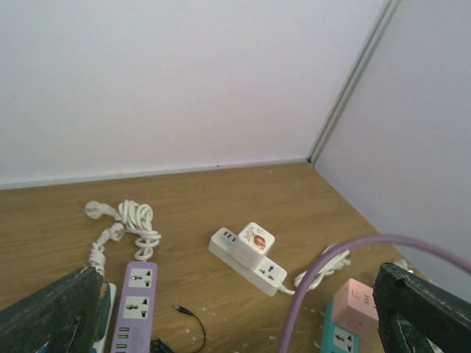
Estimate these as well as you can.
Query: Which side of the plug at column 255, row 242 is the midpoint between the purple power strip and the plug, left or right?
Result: left
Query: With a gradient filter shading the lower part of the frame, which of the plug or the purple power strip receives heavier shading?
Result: the purple power strip
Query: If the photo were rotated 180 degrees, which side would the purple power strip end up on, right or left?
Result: right
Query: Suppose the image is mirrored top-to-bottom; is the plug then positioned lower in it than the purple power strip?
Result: yes
